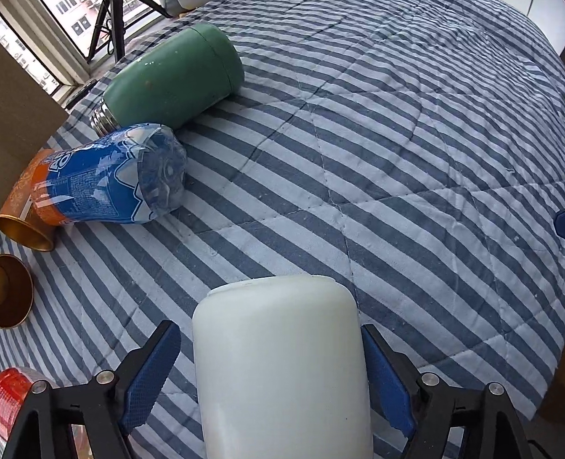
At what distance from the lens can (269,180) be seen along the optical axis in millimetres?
172

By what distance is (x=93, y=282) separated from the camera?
0.534 ft

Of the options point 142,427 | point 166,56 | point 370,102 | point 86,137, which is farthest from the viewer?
point 86,137

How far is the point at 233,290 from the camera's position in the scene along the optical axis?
0.309 feet

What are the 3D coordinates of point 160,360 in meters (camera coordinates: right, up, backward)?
(-0.048, -0.051, -0.084)

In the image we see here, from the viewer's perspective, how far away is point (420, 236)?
0.475 feet

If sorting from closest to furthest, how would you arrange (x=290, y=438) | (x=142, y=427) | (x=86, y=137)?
1. (x=290, y=438)
2. (x=142, y=427)
3. (x=86, y=137)

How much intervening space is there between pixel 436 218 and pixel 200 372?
6.26 inches

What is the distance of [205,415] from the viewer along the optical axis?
0.252 feet

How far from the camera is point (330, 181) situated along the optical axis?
0.166 metres

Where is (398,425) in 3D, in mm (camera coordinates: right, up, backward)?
(39, -62, -60)

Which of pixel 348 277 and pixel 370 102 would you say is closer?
pixel 348 277

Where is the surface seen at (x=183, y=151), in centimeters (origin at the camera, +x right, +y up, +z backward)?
(-6.8, 5.6, -16.7)

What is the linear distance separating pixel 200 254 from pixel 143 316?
0.059 m

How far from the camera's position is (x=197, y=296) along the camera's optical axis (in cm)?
14.9

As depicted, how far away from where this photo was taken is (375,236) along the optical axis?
14.9 centimetres

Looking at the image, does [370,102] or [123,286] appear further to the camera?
[370,102]

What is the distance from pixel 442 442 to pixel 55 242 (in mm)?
301

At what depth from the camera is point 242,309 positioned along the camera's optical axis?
88 millimetres

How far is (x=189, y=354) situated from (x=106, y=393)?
0.087 m

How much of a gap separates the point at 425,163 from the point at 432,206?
0.035 metres

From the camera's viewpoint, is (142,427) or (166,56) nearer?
(142,427)

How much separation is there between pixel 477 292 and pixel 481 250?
29mm
